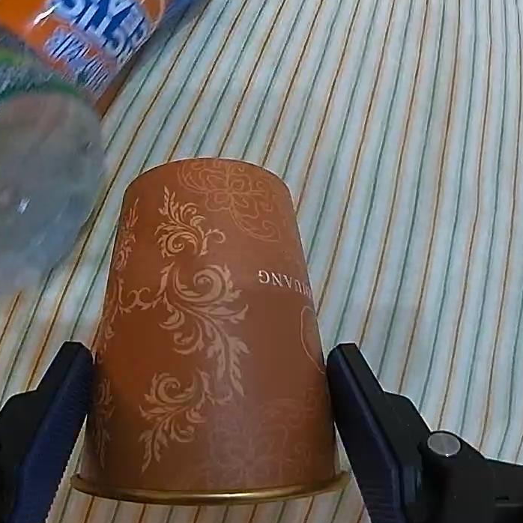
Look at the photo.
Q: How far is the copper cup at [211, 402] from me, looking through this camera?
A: 8.8cm
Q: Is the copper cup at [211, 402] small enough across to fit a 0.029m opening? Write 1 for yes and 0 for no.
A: 0
